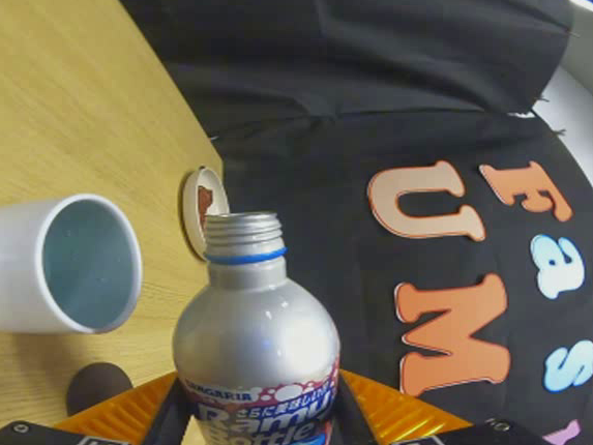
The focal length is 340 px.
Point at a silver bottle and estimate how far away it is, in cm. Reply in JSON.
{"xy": [256, 345], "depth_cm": 10.2}
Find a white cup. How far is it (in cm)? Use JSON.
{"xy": [34, 262], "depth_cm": 8.7}
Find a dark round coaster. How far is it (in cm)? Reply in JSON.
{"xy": [99, 383], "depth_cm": 24.4}
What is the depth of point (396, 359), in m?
0.665
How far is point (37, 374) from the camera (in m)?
0.176
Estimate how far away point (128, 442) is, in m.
0.083
